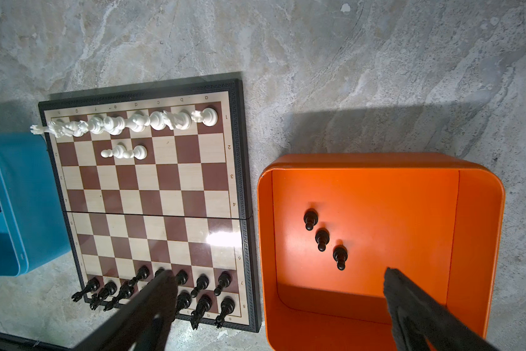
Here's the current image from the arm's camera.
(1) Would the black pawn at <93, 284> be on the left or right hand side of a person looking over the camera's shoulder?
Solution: left
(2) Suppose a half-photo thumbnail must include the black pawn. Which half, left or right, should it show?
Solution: left
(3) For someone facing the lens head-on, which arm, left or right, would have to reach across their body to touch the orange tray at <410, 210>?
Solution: right
